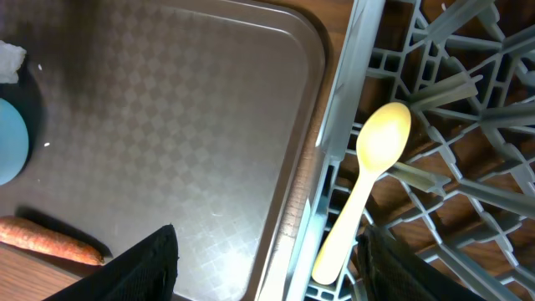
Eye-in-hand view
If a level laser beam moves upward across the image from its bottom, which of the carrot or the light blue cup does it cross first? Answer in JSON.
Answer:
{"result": "the carrot"}
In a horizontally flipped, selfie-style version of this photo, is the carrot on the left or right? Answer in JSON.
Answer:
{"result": "right"}
